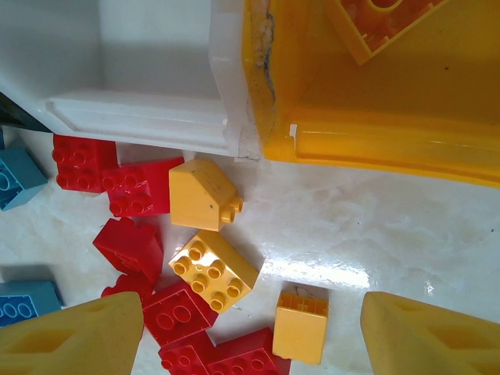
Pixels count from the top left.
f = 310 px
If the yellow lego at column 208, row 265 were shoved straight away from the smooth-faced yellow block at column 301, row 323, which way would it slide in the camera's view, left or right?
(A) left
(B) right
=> (A) left
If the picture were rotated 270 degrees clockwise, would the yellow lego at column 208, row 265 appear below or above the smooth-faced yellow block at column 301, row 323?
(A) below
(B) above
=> (A) below
